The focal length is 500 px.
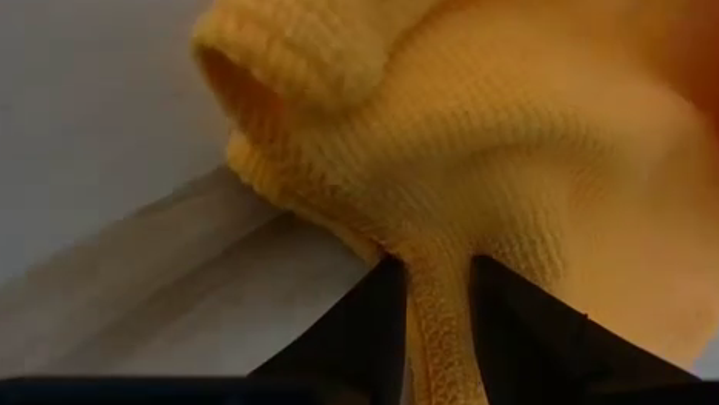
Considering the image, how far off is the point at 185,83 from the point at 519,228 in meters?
0.073

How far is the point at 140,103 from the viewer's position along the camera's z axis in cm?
8.3

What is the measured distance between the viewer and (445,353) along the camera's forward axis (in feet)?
0.377

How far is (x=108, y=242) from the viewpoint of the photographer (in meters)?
0.087

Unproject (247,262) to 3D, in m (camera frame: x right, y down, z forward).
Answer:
(-0.021, 0.011, 0.098)

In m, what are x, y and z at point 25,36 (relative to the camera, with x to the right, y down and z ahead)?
(-0.048, -0.024, 0.075)

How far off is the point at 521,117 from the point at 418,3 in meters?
0.030

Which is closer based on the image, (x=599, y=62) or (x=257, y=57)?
(x=257, y=57)

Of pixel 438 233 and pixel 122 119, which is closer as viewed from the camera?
pixel 122 119

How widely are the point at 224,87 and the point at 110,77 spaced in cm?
1.7

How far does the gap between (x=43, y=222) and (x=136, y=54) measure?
30 millimetres

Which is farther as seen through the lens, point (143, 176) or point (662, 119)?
point (662, 119)

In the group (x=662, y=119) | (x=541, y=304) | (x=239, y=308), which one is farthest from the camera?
(x=662, y=119)

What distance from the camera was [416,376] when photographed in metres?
0.117

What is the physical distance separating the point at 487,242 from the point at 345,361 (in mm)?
56

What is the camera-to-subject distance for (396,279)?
9.2 cm

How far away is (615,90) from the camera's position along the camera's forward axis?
0.116 meters

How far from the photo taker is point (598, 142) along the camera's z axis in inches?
4.36

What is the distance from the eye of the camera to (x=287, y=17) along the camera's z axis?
3.16 inches

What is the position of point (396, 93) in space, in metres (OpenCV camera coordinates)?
(0.007, -0.021, 0.095)

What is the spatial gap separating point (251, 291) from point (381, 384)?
42 millimetres

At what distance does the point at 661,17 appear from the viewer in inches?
4.94

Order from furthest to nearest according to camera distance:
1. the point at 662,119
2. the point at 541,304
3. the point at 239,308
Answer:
the point at 662,119
the point at 239,308
the point at 541,304
